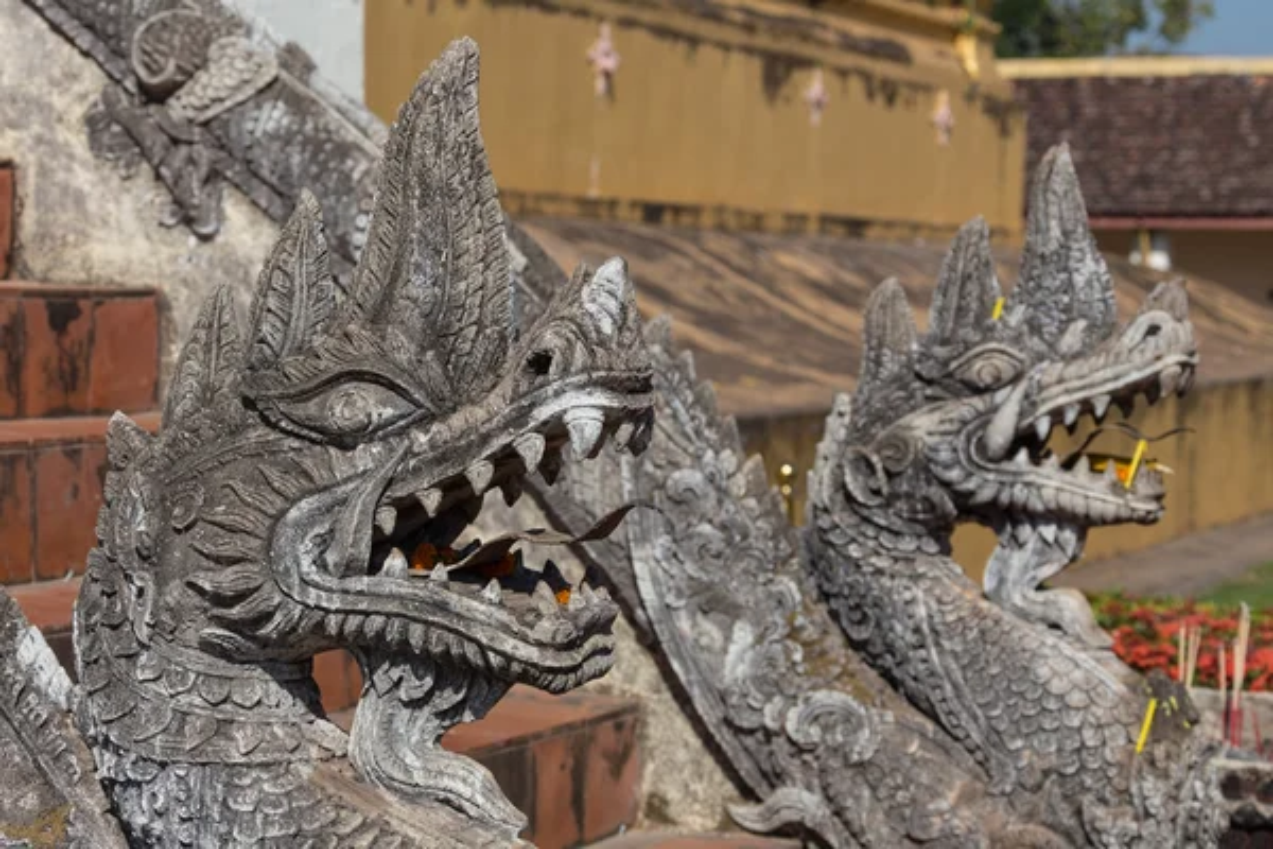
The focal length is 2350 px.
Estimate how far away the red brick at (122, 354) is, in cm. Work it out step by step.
Edge pixels: (130, 296), (127, 411)
Real size ~ 28.3 cm
Size in the image = sqrt((130 - 127)**2 + (411 - 296)**2) = 115 px
Distance = focal length * real size / size in the image = 2350 * 28.3 / 115 = 578.3 cm
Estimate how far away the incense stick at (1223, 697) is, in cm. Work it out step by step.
Edge pixels: (1221, 644), (1224, 735)
Real size ~ 24.5 cm
Size in the image = sqrt((1224 - 1221)**2 + (735 - 644)**2) = 91 px
Distance = focal length * real size / size in the image = 2350 * 24.5 / 91 = 632.7 cm
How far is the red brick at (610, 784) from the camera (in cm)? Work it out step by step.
Edge pixels: (622, 714), (615, 834)
Real size ~ 27.5 cm
Size in the image = sqrt((622 - 615)**2 + (834 - 714)**2) = 120 px
Distance = focal length * real size / size in the image = 2350 * 27.5 / 120 = 538.5 cm
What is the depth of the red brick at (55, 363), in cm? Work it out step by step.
Edge pixels: (60, 296), (58, 415)
Real size ~ 28.2 cm
Size in the image = sqrt((60 - 58)**2 + (415 - 296)**2) = 119 px
Distance = focal length * real size / size in the image = 2350 * 28.2 / 119 = 556.9 cm
